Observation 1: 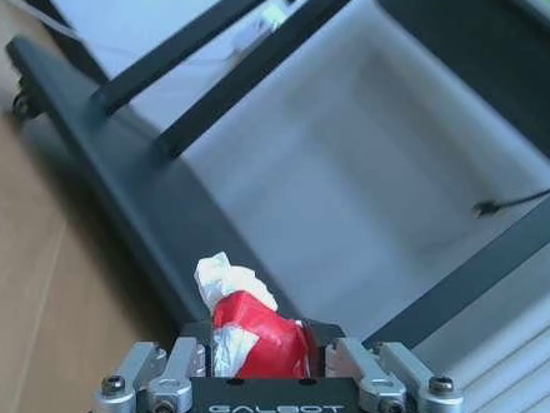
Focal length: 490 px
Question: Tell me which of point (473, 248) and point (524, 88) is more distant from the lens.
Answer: Point (473, 248).

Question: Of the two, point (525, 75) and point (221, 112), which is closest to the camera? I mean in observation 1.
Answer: Point (525, 75).

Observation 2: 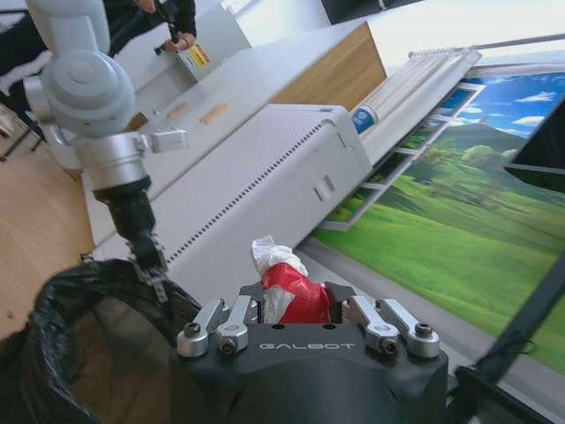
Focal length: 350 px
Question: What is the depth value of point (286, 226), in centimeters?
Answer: ~118.0cm.

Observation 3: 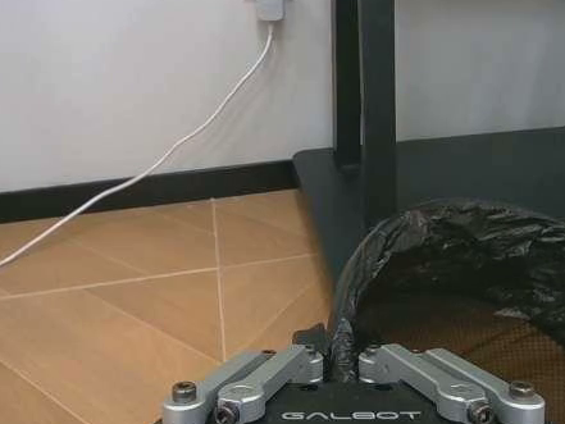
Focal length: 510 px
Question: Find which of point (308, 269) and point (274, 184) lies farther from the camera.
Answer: Point (274, 184).

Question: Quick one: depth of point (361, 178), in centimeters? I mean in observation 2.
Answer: ~126.1cm.

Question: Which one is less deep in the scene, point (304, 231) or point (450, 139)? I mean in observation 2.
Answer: Point (304, 231).

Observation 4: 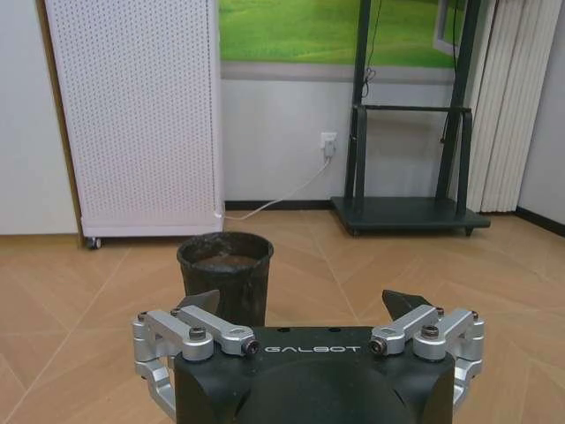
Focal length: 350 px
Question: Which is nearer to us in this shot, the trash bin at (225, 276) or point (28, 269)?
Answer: The trash bin at (225, 276).

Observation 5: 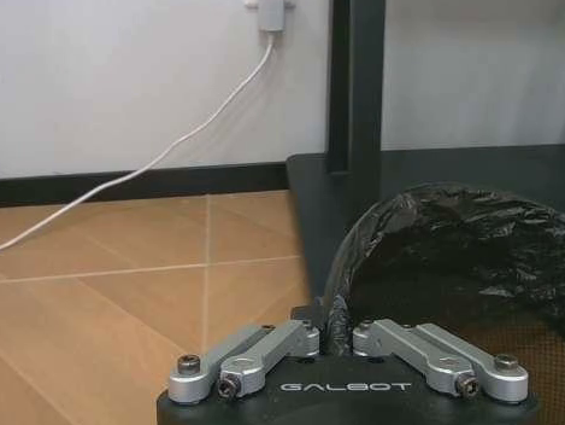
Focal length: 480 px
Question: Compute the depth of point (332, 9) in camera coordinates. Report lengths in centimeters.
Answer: ~69.9cm.

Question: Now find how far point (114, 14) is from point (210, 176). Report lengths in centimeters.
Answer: ~32.8cm.

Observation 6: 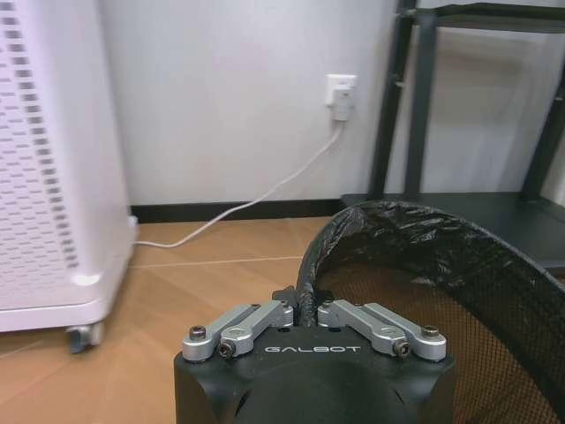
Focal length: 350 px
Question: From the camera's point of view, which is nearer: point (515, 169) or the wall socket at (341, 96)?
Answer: The wall socket at (341, 96).

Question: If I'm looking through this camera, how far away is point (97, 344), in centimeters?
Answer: ~61.3cm.

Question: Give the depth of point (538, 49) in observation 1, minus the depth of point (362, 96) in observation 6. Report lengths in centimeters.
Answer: -36.3cm.

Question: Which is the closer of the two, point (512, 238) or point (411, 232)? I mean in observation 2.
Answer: Point (512, 238).

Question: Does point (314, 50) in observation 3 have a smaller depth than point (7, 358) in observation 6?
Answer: Nope.

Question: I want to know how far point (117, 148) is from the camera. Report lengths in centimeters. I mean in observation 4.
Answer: ~131.3cm.

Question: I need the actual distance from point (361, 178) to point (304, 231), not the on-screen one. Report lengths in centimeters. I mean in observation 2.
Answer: ~28.5cm.

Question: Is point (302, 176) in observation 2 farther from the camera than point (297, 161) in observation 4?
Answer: Nope.

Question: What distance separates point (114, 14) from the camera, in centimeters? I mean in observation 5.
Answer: ~78.0cm.

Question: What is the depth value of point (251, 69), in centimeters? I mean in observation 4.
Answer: ~172.2cm.

